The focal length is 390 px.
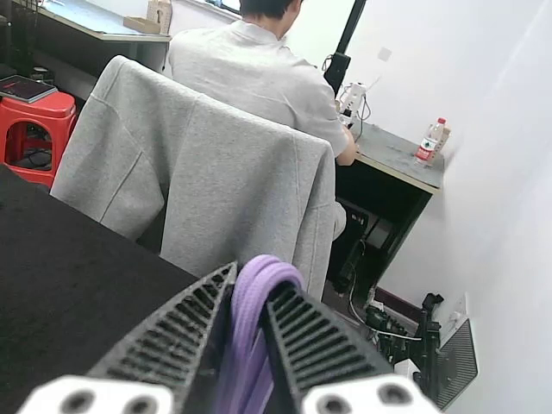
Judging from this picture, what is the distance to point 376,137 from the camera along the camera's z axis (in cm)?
197.0

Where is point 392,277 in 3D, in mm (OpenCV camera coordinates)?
(632, 386, 2042)

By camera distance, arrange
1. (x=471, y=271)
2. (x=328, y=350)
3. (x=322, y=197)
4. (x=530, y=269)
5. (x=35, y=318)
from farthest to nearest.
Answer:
(x=471, y=271), (x=530, y=269), (x=322, y=197), (x=35, y=318), (x=328, y=350)

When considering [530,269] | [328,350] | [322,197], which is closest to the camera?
[328,350]

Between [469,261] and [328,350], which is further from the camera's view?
[469,261]

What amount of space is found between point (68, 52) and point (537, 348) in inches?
101.50

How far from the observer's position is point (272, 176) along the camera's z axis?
30.03 inches

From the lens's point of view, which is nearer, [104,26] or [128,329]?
[128,329]

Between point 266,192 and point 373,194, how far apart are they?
4.306ft

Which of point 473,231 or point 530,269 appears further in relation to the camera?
point 473,231

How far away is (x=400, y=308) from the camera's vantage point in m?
2.017

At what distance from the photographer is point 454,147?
6.478 feet

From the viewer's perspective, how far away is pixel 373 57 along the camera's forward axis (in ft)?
6.479

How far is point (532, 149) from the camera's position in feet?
4.997

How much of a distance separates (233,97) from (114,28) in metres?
1.537

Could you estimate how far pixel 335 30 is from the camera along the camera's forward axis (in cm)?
198.4

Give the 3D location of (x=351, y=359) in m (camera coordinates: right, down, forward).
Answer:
(0.019, 0.037, 0.093)

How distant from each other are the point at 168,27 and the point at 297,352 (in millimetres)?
2684

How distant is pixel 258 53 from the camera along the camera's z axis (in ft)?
2.995

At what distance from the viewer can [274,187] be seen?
30.50 inches

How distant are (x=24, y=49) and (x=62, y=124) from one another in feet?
1.858

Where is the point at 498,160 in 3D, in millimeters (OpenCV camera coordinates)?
(976, -182, 1681)

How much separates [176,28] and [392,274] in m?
1.950
